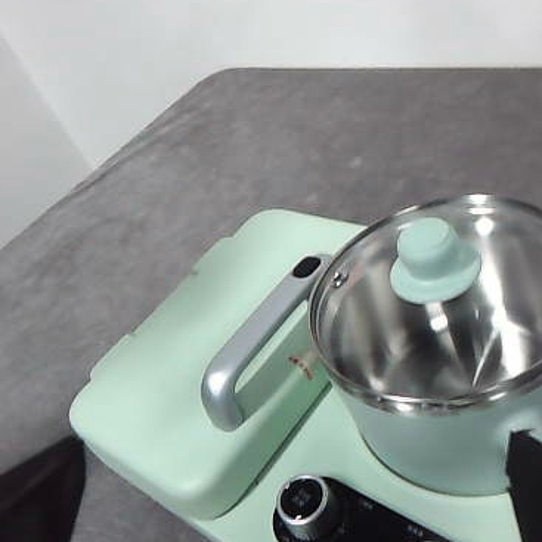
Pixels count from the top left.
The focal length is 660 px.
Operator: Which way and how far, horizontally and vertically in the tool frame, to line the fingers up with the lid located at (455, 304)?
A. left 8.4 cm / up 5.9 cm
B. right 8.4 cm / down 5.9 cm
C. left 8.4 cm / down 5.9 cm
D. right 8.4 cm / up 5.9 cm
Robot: B. right 8.4 cm / down 5.9 cm
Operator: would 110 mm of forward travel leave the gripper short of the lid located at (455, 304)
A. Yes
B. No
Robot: A. Yes
